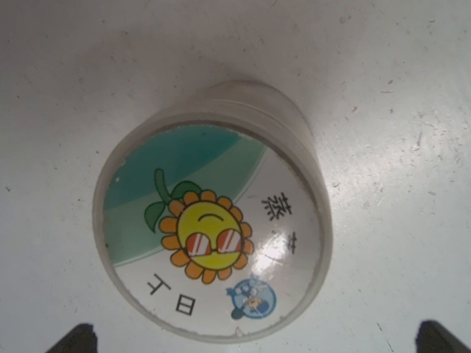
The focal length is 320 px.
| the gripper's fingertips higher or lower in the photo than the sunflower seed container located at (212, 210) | lower |
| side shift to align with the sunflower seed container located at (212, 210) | left by 0.9cm |
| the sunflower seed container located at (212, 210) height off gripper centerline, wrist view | up by 2.2cm |
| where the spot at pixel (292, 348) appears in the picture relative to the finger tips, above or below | below |
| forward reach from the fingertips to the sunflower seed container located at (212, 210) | 2.3cm |
